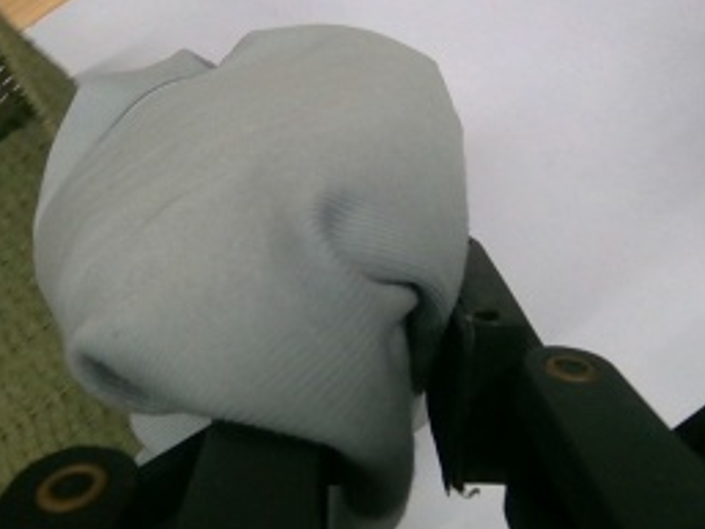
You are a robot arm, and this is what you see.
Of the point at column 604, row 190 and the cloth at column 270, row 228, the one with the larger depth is the point at column 604, row 190.
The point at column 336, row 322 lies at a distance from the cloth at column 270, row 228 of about 14 millimetres.
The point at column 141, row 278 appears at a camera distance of 72 millimetres.
